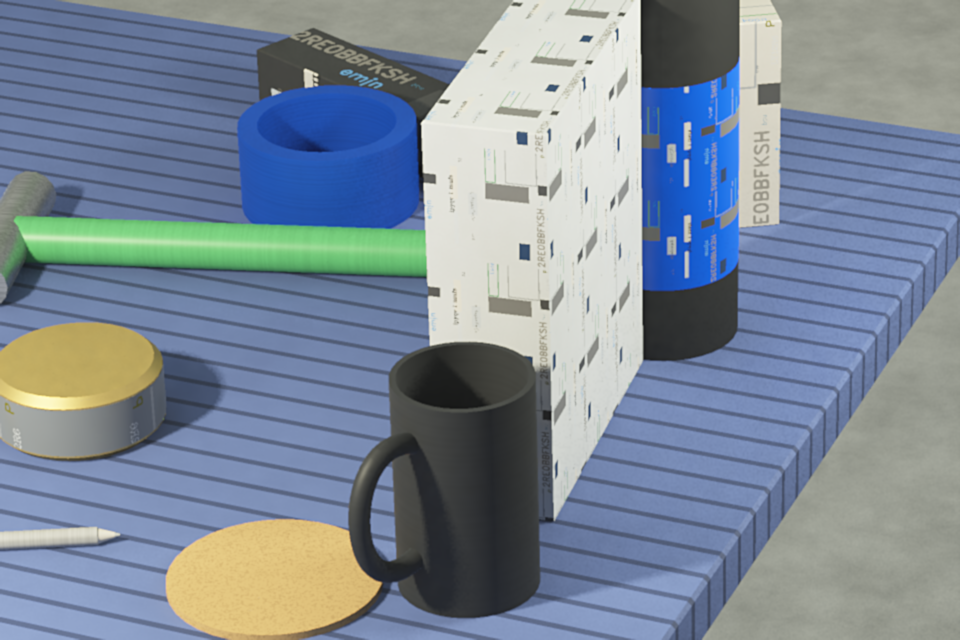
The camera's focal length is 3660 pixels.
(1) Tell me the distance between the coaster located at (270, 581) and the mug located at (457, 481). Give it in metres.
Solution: Roughly 0.1m
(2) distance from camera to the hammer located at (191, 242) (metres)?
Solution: Roughly 1.9m
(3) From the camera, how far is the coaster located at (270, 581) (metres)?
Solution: Roughly 1.7m
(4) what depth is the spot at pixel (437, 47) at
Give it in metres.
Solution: Roughly 3.9m
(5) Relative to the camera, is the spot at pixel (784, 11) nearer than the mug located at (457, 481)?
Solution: No
